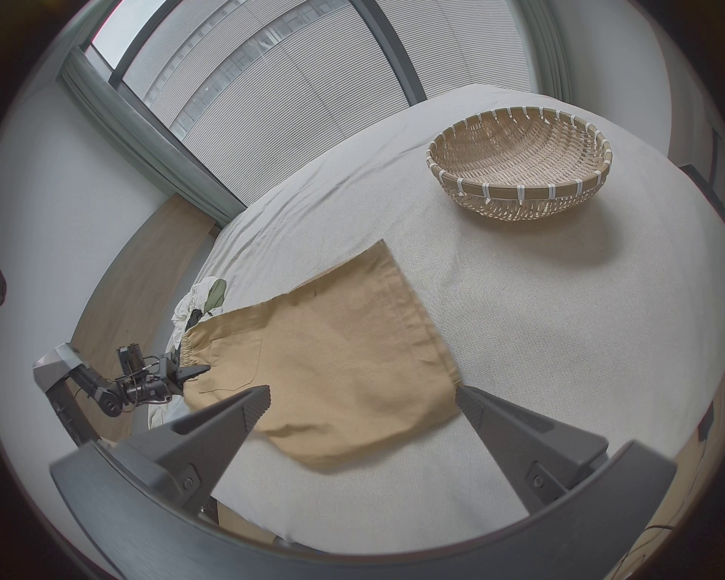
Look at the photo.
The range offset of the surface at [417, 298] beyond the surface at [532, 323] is 0.08 m.
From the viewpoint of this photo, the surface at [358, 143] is 0.73 m away.
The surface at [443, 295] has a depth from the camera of 0.21 m.
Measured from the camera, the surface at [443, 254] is 0.24 m away.
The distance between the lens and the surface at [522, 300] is 0.16 m.
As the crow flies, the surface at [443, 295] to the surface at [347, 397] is 0.16 m.
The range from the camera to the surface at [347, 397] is 0.20 m.
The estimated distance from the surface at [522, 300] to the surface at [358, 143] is 0.88 m.
